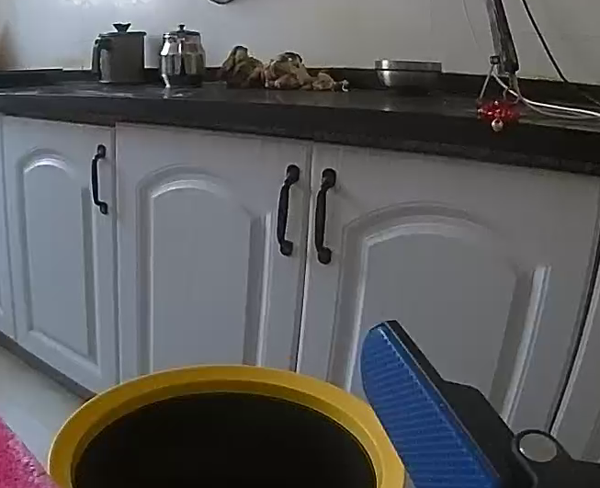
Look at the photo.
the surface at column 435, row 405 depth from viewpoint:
10 cm
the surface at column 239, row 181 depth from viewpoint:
82 cm
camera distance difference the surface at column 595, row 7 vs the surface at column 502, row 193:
33 cm
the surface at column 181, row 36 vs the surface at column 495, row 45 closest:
The surface at column 495, row 45
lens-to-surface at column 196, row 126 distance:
82 cm
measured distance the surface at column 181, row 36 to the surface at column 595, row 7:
93 cm
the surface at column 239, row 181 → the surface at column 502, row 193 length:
38 cm
